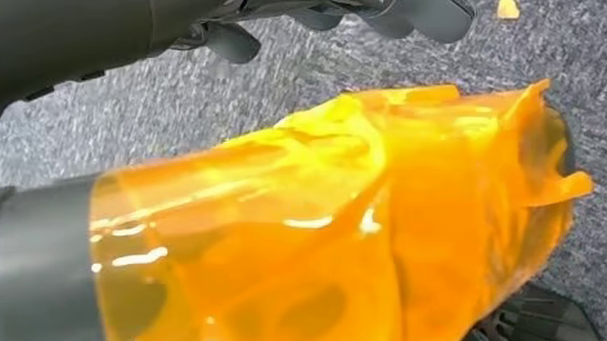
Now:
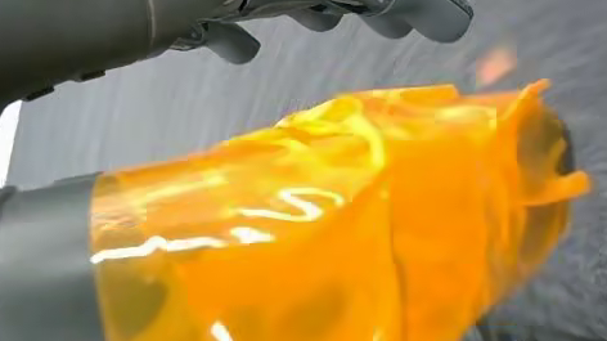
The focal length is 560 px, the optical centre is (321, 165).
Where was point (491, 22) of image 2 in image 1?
out of view
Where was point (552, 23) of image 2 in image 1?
out of view
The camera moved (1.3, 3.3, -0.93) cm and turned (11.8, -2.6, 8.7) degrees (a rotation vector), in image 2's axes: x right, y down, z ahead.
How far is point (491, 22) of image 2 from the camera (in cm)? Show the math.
In image 1: out of view, so can't triangulate
Estimated depth ≈ 61.6 cm
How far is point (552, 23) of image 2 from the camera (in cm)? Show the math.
In image 1: out of view, so can't triangulate
Estimated depth ≈ 58.0 cm
